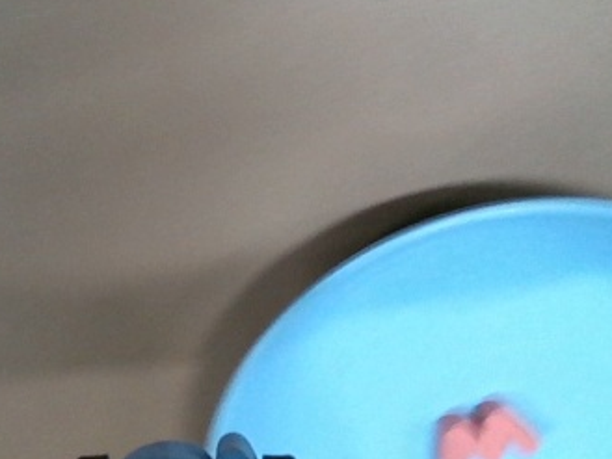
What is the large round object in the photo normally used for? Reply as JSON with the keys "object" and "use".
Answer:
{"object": "plate", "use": "holding or serving food"}
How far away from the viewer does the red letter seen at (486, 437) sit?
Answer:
From the viewpoint of this photo, the red letter seen at (486, 437) is 25.4 centimetres away.
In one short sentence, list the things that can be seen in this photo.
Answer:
A blue plate, a small red M- or W-shaped piece, a plain brownish surface and dark gripper tips are in view.
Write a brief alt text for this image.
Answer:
Small red letter-shaped piece on a blue plate
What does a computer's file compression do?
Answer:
Makes files take up less space
